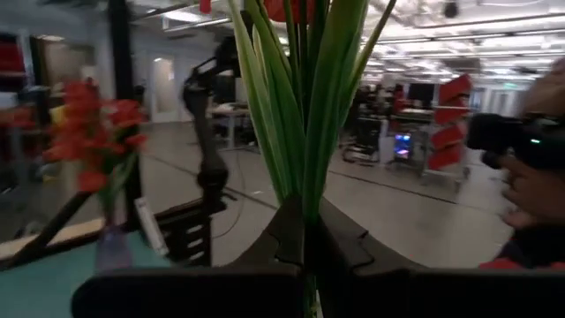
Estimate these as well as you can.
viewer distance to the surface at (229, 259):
2147 millimetres.
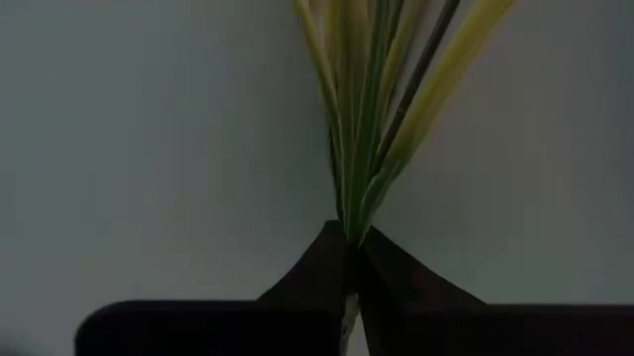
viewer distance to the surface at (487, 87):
122 millimetres.
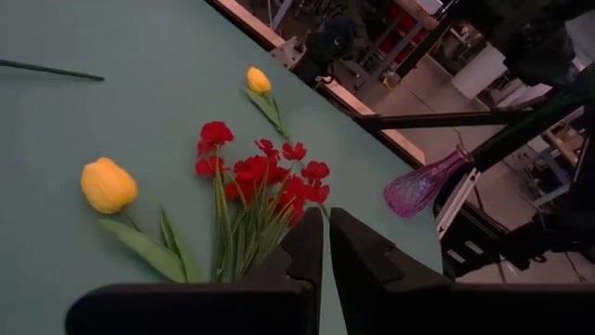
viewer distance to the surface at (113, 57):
375 millimetres.
